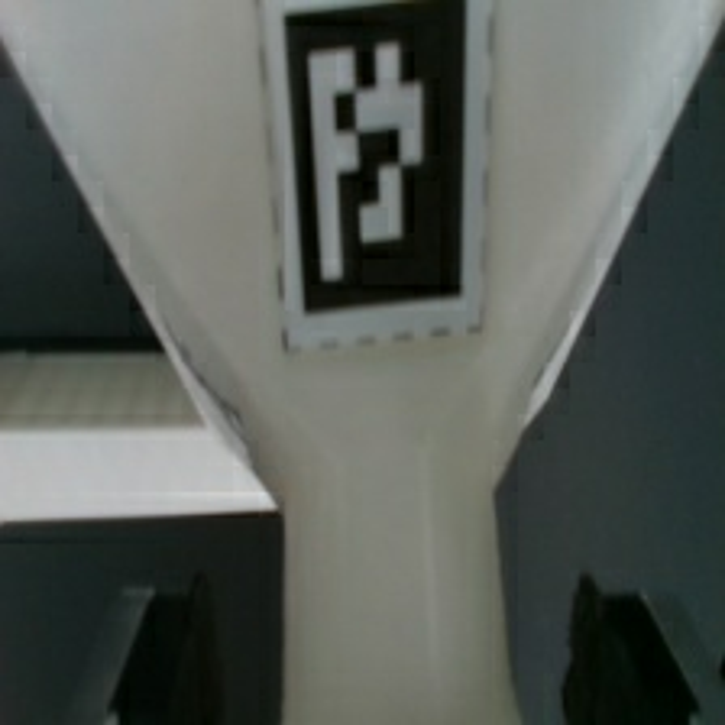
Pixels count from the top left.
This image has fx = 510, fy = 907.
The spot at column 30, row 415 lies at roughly 171 mm from the camera.
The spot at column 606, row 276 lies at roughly 205 mm from the camera.
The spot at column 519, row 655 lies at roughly 262 mm from the camera.
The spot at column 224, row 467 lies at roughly 174 mm from the camera.
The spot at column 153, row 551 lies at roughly 218 mm from the camera.
